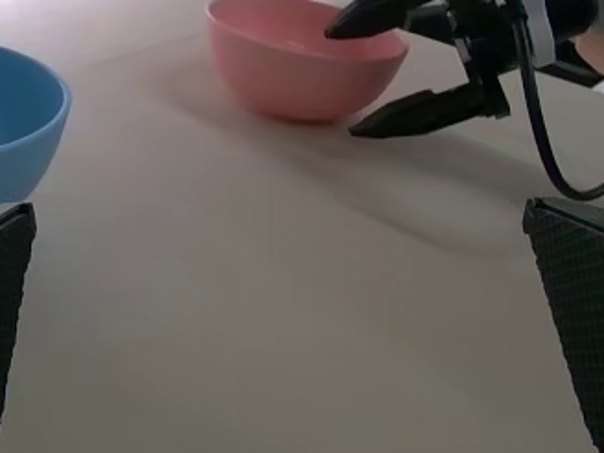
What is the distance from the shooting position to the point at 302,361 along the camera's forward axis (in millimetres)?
270

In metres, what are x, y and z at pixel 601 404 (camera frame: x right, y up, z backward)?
(0.034, -0.020, -0.090)

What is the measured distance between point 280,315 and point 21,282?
0.201 meters

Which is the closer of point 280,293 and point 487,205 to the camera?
point 280,293

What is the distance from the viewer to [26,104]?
334 millimetres

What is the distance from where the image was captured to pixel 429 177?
0.428 m

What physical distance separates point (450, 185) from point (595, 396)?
0.341m

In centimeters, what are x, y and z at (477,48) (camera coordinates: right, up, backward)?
(9.2, 9.5, -39.1)

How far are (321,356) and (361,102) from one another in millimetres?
227

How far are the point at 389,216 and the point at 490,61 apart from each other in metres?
0.101

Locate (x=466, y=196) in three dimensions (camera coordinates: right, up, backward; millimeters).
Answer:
(90, 18, -414)

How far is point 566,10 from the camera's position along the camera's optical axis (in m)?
0.393

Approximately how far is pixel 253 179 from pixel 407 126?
10.4 centimetres

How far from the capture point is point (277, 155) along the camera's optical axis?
418mm

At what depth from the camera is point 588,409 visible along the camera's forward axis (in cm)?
9.3

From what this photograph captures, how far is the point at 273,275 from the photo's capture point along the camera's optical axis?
315mm

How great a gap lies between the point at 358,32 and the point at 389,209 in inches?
5.10

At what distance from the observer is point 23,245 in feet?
0.312

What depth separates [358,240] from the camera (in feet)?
1.159
